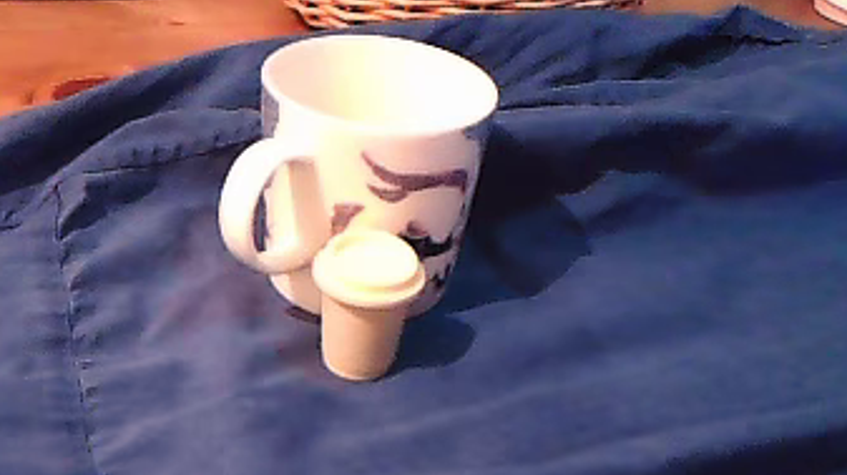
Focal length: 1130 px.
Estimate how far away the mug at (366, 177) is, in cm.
40.0
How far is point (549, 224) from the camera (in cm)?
46.7
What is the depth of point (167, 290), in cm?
40.6
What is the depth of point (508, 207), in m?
0.47
